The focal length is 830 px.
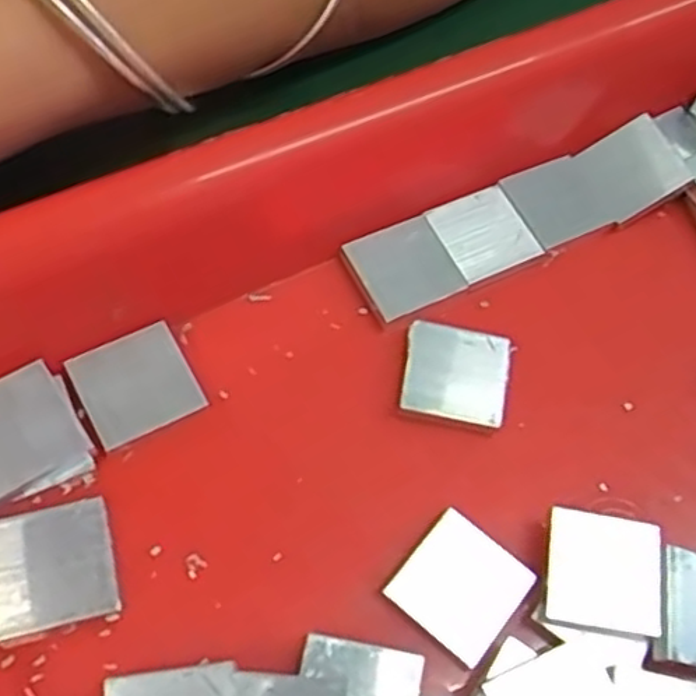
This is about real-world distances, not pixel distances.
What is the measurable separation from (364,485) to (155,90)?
3.26 inches

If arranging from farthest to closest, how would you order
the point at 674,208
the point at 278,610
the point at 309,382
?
the point at 674,208 → the point at 309,382 → the point at 278,610

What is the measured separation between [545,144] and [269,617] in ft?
0.404

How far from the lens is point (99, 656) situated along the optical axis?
141 millimetres

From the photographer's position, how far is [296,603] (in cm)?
14.6

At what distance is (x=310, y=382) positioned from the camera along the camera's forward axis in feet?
0.544

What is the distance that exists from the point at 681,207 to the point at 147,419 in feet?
0.421

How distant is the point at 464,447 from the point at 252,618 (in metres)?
0.051

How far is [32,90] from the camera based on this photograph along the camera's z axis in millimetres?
145

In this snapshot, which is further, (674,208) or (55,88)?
(674,208)

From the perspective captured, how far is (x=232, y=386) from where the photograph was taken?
0.164 metres

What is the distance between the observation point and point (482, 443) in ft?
0.535

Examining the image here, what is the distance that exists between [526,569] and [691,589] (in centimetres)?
3.1

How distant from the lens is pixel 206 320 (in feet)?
0.555

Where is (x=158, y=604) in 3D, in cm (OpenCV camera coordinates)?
(-3.2, 4.4, 14.4)

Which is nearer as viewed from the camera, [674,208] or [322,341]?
[322,341]

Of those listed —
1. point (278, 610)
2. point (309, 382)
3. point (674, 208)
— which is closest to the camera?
point (278, 610)

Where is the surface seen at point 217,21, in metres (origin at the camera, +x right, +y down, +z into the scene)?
(-0.029, -0.073, 0.189)

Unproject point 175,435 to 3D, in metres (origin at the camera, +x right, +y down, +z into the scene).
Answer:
(-0.032, 0.016, 0.158)

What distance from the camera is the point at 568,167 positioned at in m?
0.189

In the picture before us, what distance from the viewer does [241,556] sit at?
0.150 metres
